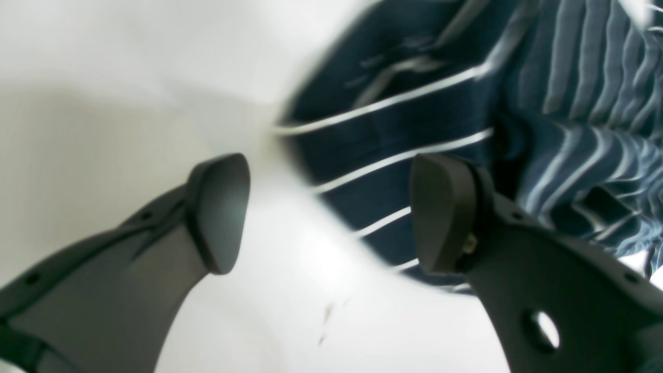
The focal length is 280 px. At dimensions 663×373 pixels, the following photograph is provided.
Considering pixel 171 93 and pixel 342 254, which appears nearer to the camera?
pixel 171 93

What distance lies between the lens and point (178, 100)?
105 mm

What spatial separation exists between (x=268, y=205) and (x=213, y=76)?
56 mm

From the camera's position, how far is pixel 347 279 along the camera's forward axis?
150mm

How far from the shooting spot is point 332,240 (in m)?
0.14

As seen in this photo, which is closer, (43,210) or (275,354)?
(43,210)

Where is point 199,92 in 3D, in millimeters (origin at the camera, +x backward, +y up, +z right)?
(-107, 37, -53)

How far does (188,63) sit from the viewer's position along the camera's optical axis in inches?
4.08

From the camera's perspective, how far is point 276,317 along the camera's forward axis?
13.8 cm

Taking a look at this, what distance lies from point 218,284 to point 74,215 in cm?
5.8

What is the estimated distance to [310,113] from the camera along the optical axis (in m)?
0.11

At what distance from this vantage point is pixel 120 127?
9.8cm

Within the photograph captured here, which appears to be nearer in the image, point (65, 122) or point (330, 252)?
point (65, 122)

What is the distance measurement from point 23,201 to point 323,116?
10.6 centimetres

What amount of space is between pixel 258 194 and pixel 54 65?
3.03 inches

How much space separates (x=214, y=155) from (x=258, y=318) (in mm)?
79

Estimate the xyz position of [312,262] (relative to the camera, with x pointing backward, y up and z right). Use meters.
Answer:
(-0.140, -0.036, -0.012)

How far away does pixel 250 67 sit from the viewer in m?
0.11

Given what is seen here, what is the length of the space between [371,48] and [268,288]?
0.383 ft

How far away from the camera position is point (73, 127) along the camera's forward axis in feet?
0.30

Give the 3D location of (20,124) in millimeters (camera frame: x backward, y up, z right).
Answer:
(-86, 20, -100)
